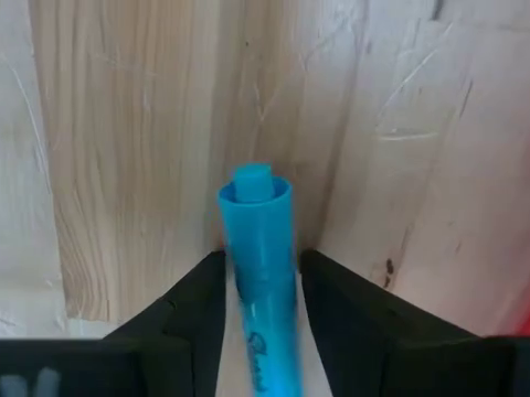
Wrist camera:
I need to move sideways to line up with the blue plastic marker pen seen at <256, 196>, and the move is 4 millimeters left.
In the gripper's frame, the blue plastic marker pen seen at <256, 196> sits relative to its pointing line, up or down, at 26 millimeters up.
